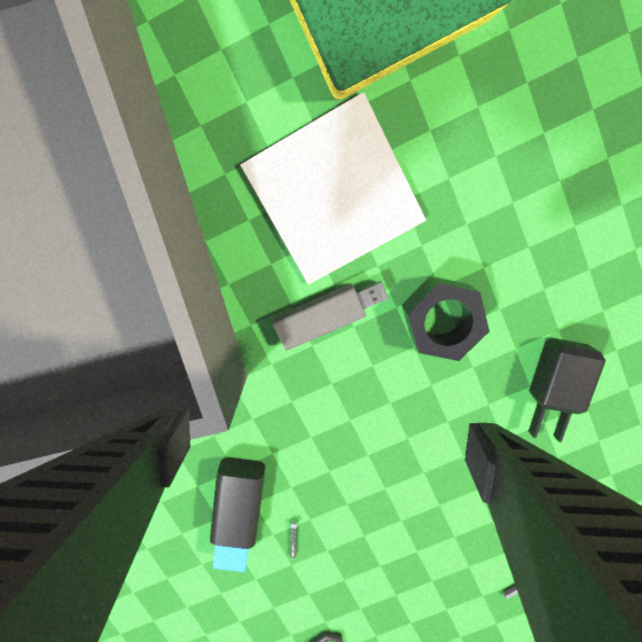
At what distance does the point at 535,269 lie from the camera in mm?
229

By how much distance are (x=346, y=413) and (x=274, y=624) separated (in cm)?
13.6

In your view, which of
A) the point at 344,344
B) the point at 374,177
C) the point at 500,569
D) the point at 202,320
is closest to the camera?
the point at 202,320

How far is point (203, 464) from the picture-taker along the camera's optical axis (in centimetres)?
25.5

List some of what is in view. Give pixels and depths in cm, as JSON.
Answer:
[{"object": "bolt", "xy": [294, 535], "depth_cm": 26.3}, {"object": "plug", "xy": [326, 314], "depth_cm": 22.2}, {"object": "tile", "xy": [334, 189], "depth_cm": 21.4}, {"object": "nut", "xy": [456, 336], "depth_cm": 22.7}]

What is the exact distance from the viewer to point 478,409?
248 millimetres

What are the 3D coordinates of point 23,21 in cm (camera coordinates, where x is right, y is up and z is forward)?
(-11.7, 11.8, 19.7)

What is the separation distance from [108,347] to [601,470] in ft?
0.827

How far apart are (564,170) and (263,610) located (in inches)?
10.73

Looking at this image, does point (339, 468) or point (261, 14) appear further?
point (339, 468)

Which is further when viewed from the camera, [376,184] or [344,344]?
[344,344]

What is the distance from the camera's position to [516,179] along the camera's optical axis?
0.218 meters

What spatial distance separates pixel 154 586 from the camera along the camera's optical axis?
27.6 cm

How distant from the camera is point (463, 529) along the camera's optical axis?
10.50 inches

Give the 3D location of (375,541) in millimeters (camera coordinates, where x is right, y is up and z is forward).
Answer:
(29, -118, 269)

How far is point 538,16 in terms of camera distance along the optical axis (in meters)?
0.201

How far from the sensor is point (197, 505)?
0.262 m
